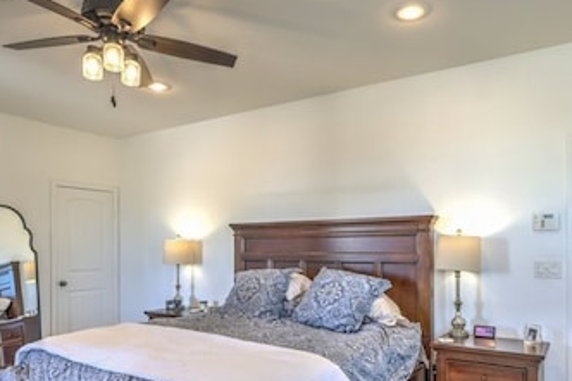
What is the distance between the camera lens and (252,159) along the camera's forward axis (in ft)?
15.9

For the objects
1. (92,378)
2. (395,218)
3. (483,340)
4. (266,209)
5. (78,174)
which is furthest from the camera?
(78,174)

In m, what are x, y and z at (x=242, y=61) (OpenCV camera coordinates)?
(-0.31, -0.92, 3.60)

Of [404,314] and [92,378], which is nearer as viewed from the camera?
[92,378]

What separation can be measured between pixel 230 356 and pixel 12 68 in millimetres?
2878

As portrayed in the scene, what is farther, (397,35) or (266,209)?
(266,209)

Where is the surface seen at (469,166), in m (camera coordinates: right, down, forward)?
(1.41, -0.17, 3.54)

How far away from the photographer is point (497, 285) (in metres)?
3.31

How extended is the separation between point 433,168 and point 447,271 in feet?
2.72

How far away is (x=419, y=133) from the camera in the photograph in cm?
381

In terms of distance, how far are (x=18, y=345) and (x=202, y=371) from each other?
3648 mm

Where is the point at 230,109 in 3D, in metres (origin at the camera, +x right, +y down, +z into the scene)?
(-0.54, -0.78, 4.85)

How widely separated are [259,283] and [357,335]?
109 centimetres

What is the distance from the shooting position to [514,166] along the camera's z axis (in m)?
3.35

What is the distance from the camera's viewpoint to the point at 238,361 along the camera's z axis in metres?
2.22

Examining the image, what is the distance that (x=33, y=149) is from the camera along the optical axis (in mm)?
5251

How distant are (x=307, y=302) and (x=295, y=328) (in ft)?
0.86

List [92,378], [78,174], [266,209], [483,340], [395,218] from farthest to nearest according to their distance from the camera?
1. [78,174]
2. [266,209]
3. [395,218]
4. [483,340]
5. [92,378]

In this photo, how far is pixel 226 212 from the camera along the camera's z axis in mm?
4993

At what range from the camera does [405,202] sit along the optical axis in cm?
382

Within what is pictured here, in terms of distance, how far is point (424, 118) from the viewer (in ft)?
12.5

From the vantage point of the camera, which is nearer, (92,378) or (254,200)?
(92,378)

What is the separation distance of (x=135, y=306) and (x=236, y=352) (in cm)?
373
